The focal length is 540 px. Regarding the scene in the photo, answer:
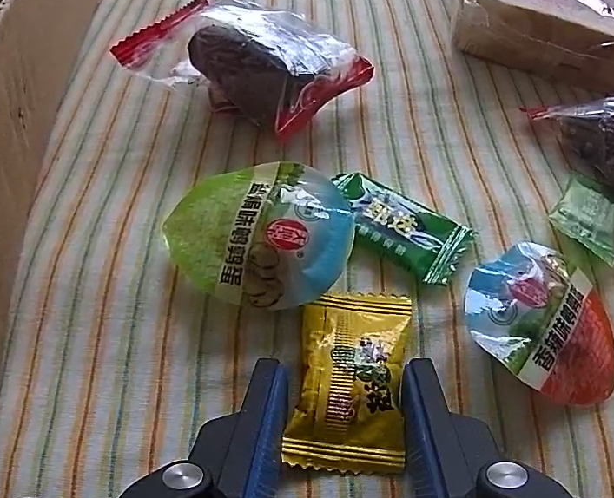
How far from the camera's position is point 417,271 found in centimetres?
13.8

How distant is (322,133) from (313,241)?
0.214ft

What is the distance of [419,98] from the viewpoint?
0.192m

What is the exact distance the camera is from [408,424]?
0.325 ft

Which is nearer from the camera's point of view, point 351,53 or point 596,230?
point 596,230

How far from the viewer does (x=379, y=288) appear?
140mm

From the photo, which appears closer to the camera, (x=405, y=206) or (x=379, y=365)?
(x=379, y=365)

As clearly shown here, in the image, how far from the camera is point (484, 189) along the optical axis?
0.164 m

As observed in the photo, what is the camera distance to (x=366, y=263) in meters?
0.144

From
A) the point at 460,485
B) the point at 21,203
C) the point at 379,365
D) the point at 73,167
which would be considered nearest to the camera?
the point at 460,485

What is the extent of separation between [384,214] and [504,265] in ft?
0.122

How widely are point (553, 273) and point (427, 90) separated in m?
0.099

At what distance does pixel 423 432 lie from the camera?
86 millimetres

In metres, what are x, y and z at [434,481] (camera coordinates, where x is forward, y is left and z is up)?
(0.073, -0.019, -0.035)

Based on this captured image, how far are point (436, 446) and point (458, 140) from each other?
0.125m

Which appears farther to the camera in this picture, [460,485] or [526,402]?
[526,402]

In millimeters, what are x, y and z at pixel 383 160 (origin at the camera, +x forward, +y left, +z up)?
(171, -25, 29)

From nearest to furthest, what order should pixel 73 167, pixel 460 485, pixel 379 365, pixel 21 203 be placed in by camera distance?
1. pixel 460 485
2. pixel 379 365
3. pixel 21 203
4. pixel 73 167

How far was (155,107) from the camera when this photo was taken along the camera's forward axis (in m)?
0.187

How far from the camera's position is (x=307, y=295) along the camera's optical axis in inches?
4.96

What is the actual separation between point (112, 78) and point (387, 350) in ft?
0.507

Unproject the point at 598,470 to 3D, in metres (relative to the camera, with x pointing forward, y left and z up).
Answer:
(0.108, -0.070, -0.055)

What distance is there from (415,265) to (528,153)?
7.3 cm
